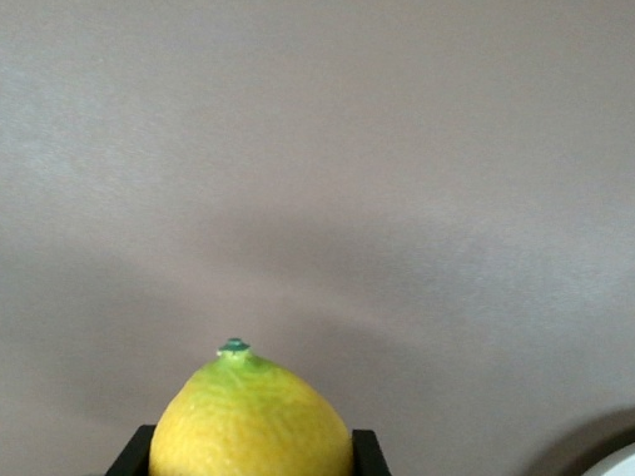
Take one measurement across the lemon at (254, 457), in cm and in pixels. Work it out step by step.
Real span ≈ 5.5 cm
Edges: (150, 457), (351, 457)
Span in pixels = 351 - 150 = 201 px
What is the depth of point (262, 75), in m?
0.241
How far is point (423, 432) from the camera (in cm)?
28.2
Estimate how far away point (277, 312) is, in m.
0.262
